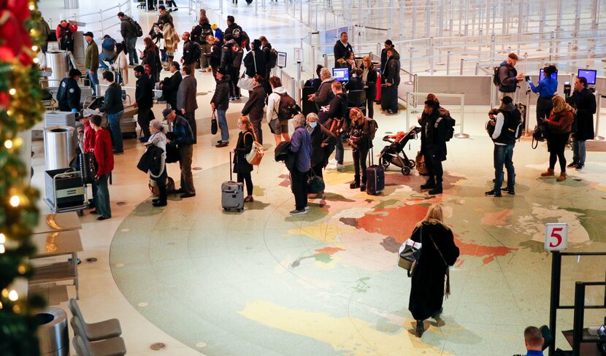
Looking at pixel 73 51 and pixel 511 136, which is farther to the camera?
pixel 73 51

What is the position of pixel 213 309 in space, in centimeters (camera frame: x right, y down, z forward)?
(-94, 139, 863)

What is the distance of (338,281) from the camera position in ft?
30.5

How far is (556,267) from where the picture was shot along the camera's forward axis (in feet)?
21.9

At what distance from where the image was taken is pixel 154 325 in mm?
8312

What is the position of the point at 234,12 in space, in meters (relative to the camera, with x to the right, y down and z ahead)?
(-3.03, -7.29, 35.97)

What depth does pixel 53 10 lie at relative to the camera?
37062mm

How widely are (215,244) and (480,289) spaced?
3429 mm

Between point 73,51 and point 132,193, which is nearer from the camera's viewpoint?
point 132,193

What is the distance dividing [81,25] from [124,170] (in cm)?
1206

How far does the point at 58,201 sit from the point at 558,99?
7.38 metres

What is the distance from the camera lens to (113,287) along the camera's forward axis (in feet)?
30.3

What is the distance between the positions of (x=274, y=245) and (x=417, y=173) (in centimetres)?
395

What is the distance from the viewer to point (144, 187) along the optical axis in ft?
42.4

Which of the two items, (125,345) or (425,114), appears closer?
(125,345)

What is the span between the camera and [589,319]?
8.32 m

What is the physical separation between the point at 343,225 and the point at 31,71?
8.58 m

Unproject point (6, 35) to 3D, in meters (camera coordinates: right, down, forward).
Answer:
(-0.78, -0.38, 2.16)

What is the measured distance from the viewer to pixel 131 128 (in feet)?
52.3

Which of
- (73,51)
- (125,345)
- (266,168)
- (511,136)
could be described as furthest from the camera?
(73,51)

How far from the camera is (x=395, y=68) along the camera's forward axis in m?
17.4

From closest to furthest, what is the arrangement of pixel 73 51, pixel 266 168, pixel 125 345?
pixel 125 345 < pixel 266 168 < pixel 73 51

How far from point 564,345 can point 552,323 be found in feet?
4.09
